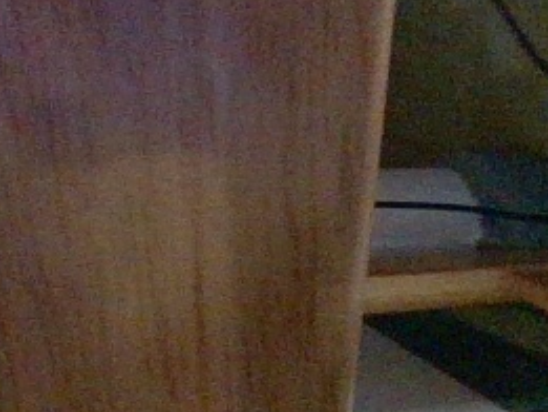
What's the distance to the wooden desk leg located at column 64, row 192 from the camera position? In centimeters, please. 6.3 cm, roughly.
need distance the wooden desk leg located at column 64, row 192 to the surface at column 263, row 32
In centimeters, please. Straight line: 2.0 cm.
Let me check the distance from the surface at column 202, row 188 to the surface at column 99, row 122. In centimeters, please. My estimate is 1.0 cm.
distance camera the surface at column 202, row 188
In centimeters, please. About 6.8 cm.
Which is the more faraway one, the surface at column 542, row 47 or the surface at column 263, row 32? the surface at column 542, row 47
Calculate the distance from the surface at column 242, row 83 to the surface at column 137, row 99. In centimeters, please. I get 0.9 cm.
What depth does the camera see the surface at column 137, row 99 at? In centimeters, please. The depth is 6.4 cm.
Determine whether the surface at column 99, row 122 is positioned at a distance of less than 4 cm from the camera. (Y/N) N
